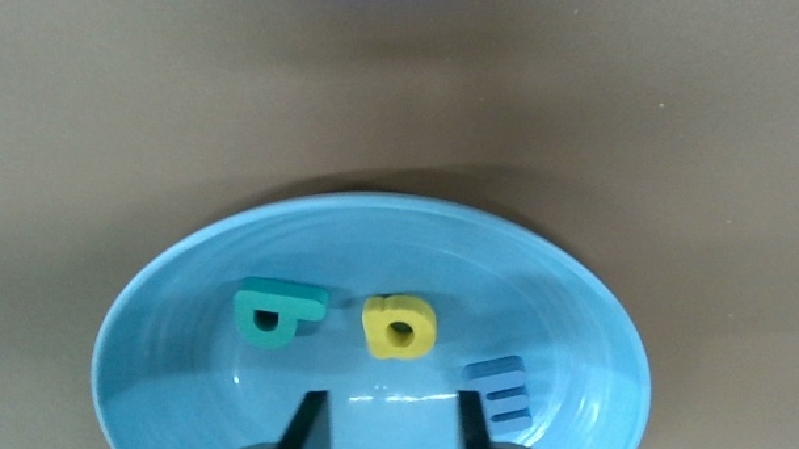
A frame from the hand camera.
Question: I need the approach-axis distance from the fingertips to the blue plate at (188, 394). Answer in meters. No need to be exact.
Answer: 0.03 m

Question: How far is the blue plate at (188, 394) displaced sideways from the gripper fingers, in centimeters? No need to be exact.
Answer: left: 8 cm

